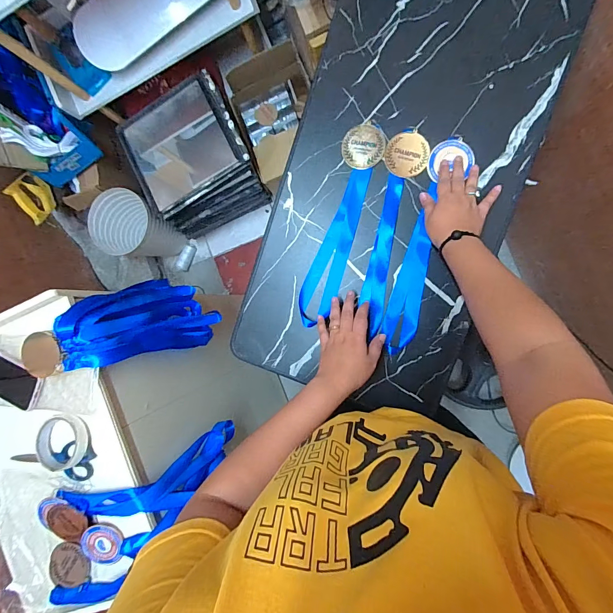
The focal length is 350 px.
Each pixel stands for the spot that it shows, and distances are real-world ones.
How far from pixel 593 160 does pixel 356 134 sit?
1.700ft

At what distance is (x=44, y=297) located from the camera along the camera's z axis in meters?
0.572

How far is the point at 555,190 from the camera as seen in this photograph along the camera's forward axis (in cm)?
87.3

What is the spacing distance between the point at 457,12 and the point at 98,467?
973mm

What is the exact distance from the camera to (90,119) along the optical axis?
3.530 ft

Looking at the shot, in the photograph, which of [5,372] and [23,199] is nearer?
[5,372]

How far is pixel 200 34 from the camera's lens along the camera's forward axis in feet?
3.279

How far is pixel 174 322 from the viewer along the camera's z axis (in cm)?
78.0

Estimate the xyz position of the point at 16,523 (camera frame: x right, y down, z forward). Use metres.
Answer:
(-0.508, 0.381, 0.612)

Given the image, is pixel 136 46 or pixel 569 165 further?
pixel 136 46

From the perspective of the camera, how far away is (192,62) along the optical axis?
45.95 inches

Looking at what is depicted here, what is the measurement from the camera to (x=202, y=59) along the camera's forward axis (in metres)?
1.172

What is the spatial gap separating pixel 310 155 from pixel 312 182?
1.92 inches

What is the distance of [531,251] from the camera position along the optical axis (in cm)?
110.7

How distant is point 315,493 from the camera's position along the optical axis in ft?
1.008

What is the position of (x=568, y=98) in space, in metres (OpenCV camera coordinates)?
(0.545, -0.434, 0.726)

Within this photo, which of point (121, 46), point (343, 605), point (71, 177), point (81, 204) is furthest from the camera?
point (81, 204)

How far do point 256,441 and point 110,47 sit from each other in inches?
45.64

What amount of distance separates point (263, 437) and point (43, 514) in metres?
0.449

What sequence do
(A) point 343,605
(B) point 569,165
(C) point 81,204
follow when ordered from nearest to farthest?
(A) point 343,605 < (B) point 569,165 < (C) point 81,204

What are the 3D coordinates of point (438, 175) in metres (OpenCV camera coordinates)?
(0.222, -0.219, 0.585)

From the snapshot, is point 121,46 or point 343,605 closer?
point 343,605

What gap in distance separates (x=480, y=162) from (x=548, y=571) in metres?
0.579
